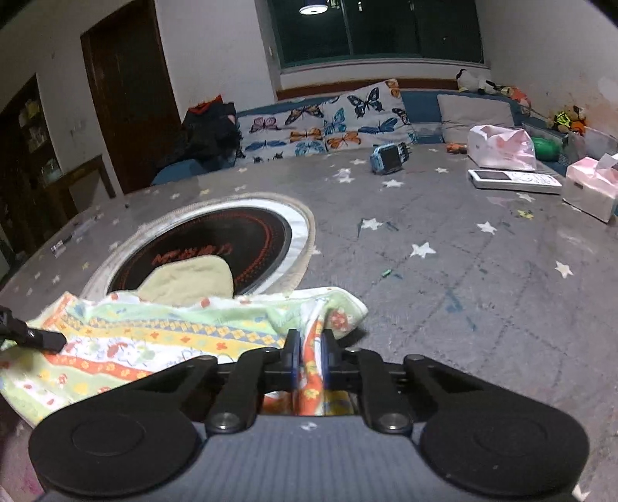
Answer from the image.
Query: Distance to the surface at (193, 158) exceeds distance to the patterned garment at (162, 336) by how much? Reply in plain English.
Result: Just about 1.304 meters.
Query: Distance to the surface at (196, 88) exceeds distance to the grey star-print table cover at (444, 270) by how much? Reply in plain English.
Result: Just about 1.584 meters.
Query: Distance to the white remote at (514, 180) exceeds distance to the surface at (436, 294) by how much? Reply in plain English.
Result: Just about 0.116 meters.
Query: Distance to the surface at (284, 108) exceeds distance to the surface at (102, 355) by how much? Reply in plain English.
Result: Just about 1.601 meters.
